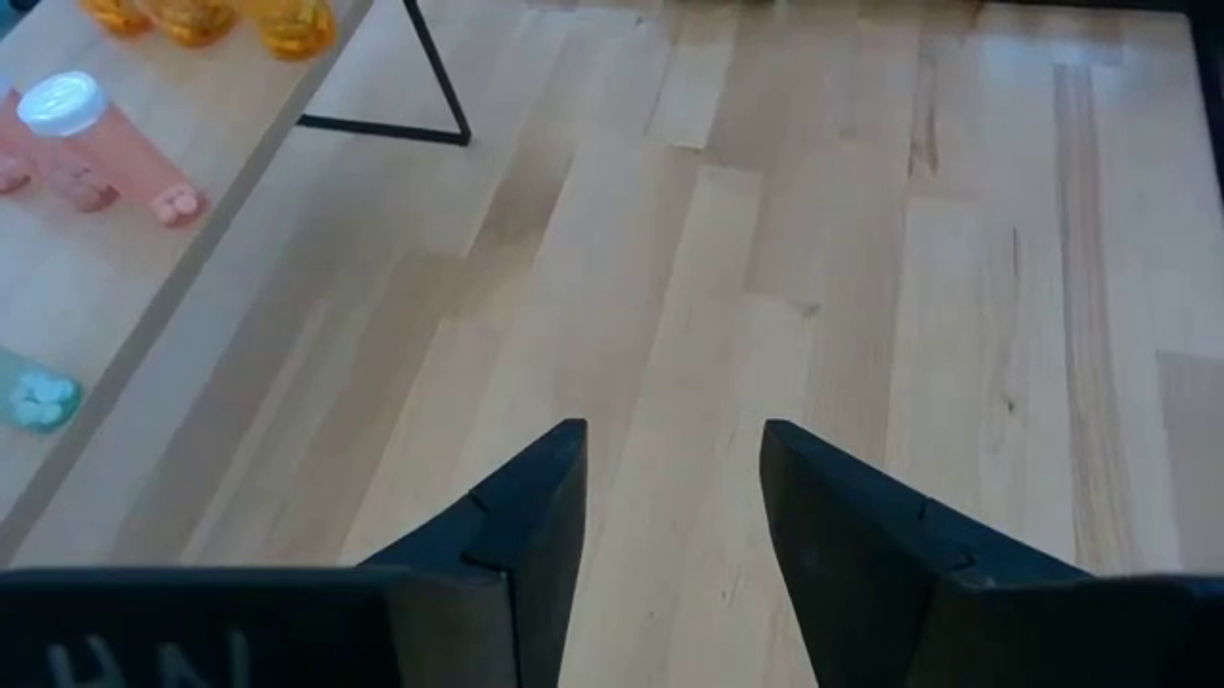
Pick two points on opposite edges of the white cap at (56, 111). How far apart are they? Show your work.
Physical span ≈ 2.7 cm
Opposite edges: (35, 133), (91, 77)
Apparent span = sqrt((91 - 35)^2 + (133 - 77)^2) = 79 px
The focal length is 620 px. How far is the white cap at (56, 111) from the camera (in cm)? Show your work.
Depth = focal length * physical span / apparent span = 620 * 2.7 / 79 = 21.2 cm
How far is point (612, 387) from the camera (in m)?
0.38
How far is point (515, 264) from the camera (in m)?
0.42
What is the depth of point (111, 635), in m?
0.04
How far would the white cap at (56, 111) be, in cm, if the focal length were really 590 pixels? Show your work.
Depth = focal length * physical span / apparent span = 590 * 2.7 / 79 = 20.2 cm
